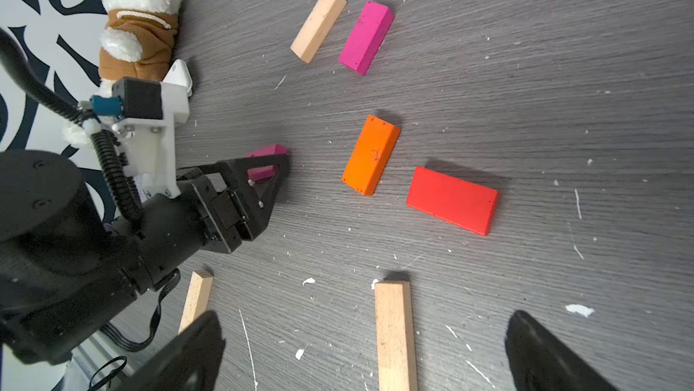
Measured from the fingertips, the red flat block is thirteen centimetres away.
